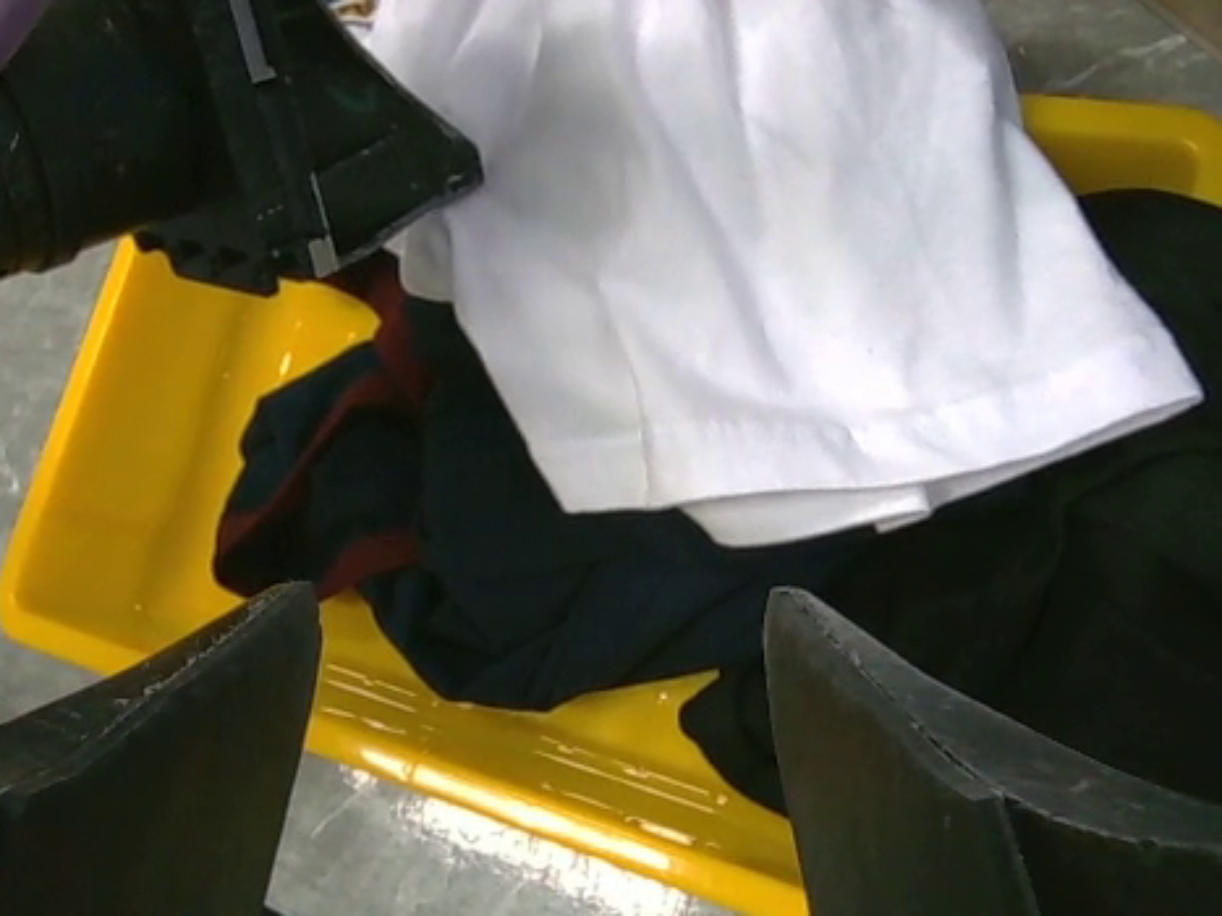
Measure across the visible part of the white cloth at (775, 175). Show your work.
Actual span ~ 16.6 cm
Edge pixels: (477, 347), (999, 47)
Span in the image = sqrt((999 - 477)**2 + (347 - 47)**2) = 602 px
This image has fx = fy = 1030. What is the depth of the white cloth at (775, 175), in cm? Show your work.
Distance from the camera = focal length * actual span / span in the image = 1030 * 16.6 / 602 = 28.4 cm
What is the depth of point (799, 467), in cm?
26.1
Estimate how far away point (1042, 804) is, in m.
0.072
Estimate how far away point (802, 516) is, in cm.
26.2
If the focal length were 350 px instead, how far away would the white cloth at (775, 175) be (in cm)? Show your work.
Distance from the camera = focal length * actual span / span in the image = 350 * 16.6 / 602 = 9.7 cm
